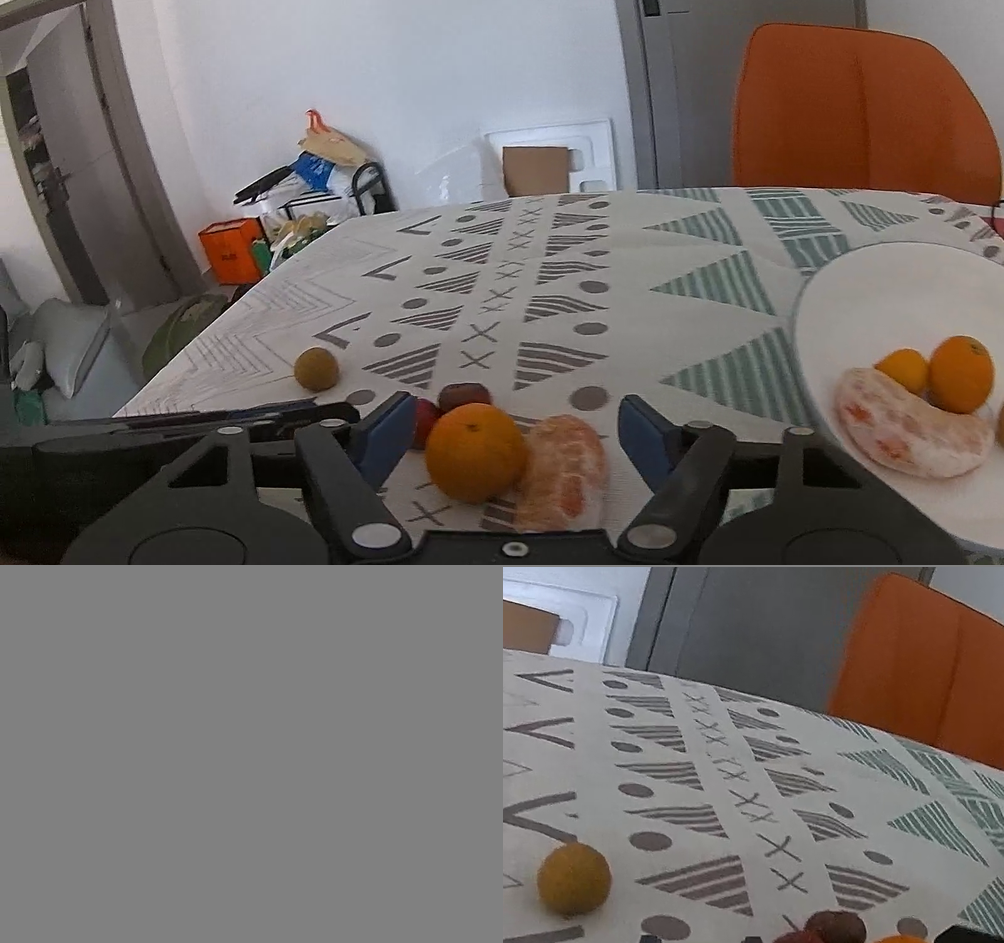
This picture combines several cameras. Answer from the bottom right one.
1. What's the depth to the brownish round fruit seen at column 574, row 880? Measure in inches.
7.2 in
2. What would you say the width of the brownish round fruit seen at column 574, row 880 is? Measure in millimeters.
27 mm
